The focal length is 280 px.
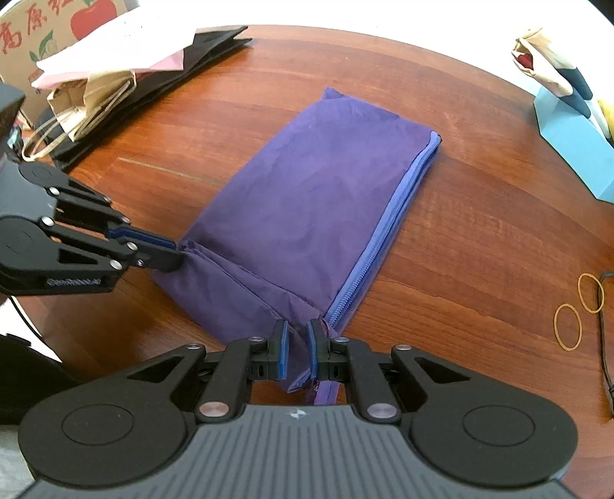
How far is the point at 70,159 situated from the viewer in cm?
27.4

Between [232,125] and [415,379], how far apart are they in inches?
11.65

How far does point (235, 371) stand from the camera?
0.237 ft

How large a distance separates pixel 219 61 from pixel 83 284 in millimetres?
425

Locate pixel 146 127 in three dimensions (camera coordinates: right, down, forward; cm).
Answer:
(-19.0, -16.6, 30.1)

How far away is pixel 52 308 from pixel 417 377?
11.42 inches

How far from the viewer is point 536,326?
137 mm

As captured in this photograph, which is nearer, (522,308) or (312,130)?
(522,308)

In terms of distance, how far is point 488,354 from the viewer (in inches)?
5.64

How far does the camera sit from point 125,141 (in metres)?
0.29

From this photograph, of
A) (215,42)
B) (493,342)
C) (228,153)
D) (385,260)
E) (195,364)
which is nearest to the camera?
(195,364)

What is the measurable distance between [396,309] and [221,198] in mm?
156

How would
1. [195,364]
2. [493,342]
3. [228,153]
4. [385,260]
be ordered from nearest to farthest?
[195,364], [493,342], [385,260], [228,153]

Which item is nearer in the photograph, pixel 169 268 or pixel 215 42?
pixel 169 268

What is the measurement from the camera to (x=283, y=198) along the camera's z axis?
22.0 centimetres

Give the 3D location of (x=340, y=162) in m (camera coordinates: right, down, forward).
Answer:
(0.039, -0.081, 0.233)

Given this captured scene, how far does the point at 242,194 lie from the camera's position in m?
0.22

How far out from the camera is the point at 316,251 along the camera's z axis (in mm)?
197

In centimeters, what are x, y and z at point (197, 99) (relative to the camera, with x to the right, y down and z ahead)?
(-13.0, -20.7, 32.0)

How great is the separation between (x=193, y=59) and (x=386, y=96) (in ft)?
0.99

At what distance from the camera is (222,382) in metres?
0.07

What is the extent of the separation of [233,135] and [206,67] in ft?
0.72
